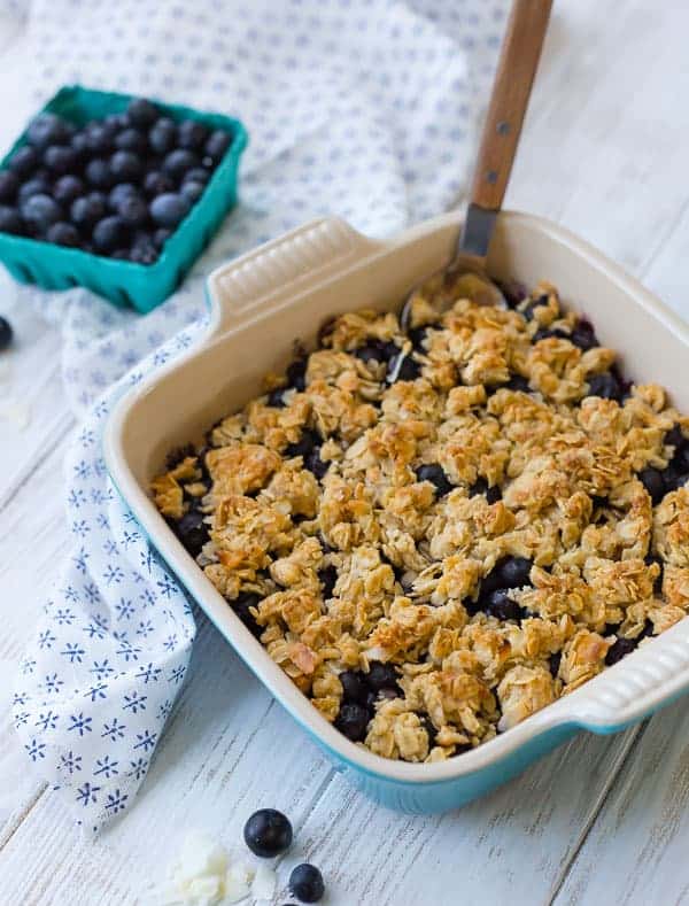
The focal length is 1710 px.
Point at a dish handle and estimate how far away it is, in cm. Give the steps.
Position in the image: (281, 270)
Endpoints: (210, 307), (360, 233)
Apparent size = √((360 - 210)² + (307 - 233)²) = 167 px
Physical size ≈ 7.5 cm
Depth = focal length · physical size / apparent size = 1710 · 7.5 / 167 = 76.8 cm
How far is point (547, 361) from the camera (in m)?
0.772
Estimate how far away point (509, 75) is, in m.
0.729
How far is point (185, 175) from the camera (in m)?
0.897
